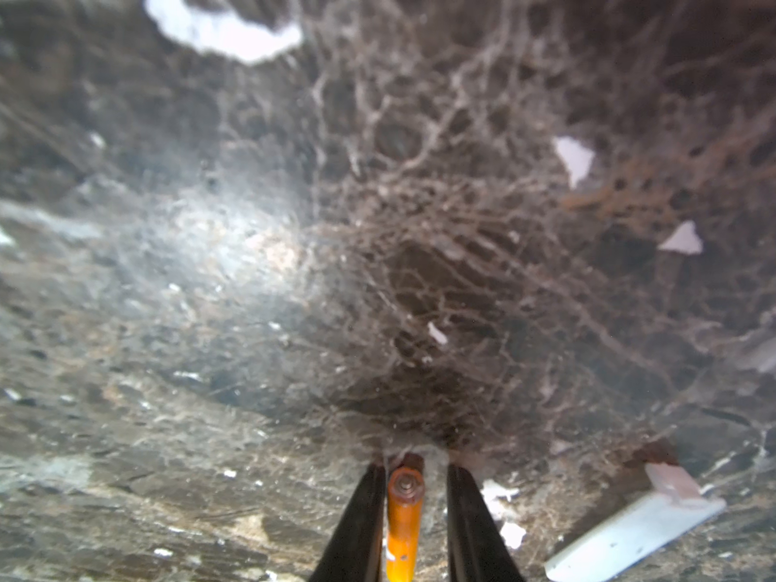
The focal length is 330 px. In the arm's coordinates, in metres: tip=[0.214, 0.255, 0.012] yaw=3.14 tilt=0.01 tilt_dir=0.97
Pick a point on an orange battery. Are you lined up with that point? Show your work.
Orange battery: pixel (406, 483)
Going straight down, the gripper lands at: (410, 487)
Gap right in the picture ~ -0.002 m
Gap up in the picture ~ 0.005 m
Picture right, in the arm's axes = (cos(yaw), sin(yaw)) = (cos(3.14), sin(3.14)) = (-1.000, 0.002)
Picture up, in the arm's axes = (-sin(yaw), cos(yaw)) = (-0.002, -1.000)
Move = gap right * picture right + gap up * picture up = -0.002 * (-1.000, 0.002) + 0.005 * (-0.002, -1.000) = (0.002, -0.005) m
Goal = tip + move = (0.214, 0.255) + (0.002, -0.005) = (0.216, 0.250) m
Distance to move = sqrt(0.002**2 + (-0.005)**2) = 0.005 m
Lined up (within 0.02 m)? 0.005 < 0.02, so yes
